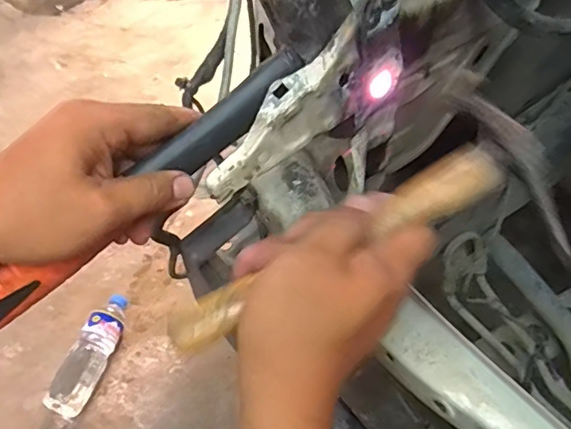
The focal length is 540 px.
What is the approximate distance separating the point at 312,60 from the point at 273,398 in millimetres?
208

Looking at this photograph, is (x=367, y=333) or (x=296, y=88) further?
(x=296, y=88)

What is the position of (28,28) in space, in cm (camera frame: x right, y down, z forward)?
(-70.5, -50.9, 154.9)

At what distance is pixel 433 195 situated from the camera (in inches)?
12.37

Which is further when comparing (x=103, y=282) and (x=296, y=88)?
(x=103, y=282)

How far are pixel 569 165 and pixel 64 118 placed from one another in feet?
2.046

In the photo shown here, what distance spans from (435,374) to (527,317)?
39.6cm

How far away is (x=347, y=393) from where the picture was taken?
2.955ft

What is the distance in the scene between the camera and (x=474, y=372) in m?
0.370

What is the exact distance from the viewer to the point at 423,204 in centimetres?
31.4

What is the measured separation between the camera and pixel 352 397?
895mm

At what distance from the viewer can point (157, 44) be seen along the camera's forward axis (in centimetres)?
149.1

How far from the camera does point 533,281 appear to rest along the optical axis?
66.0 cm

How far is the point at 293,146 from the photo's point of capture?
36.1 cm

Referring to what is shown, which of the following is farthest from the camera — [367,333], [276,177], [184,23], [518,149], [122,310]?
[184,23]

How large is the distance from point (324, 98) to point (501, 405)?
234 millimetres

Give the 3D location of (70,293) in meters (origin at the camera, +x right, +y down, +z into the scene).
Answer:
(-0.415, 0.153, 1.061)

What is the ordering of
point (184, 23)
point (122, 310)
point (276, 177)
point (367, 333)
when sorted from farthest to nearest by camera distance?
point (184, 23) → point (122, 310) → point (276, 177) → point (367, 333)

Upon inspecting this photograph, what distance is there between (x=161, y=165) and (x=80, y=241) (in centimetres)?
7.2

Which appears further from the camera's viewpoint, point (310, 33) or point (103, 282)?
point (103, 282)

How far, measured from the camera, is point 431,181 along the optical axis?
319 mm

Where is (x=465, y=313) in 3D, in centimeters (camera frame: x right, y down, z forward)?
(22.3, 12.3, 65.9)

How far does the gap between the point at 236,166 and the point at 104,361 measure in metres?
0.674
